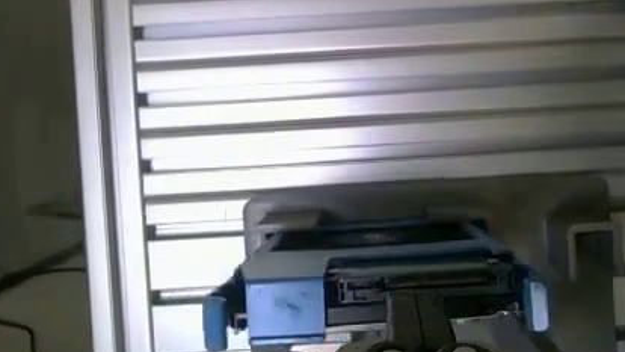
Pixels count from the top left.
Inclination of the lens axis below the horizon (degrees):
82 deg
